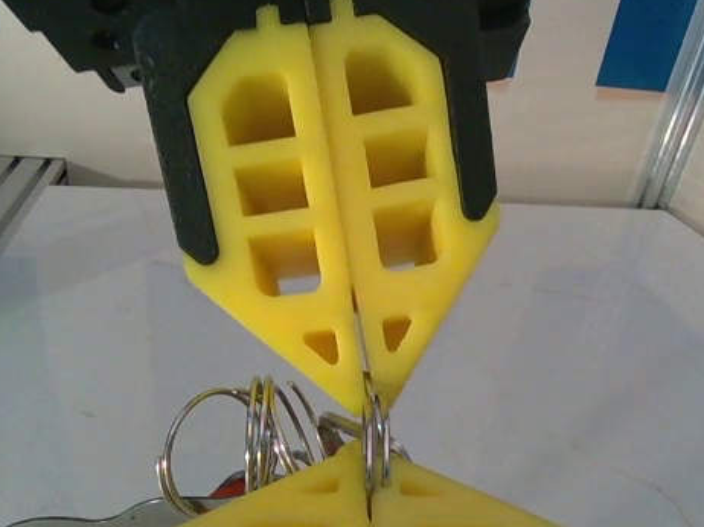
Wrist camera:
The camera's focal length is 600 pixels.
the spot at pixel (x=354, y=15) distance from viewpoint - 89 mm
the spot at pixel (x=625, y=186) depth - 795 mm
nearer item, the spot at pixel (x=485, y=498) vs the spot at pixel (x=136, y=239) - the spot at pixel (x=485, y=498)
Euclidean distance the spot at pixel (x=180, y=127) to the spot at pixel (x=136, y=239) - 450 mm
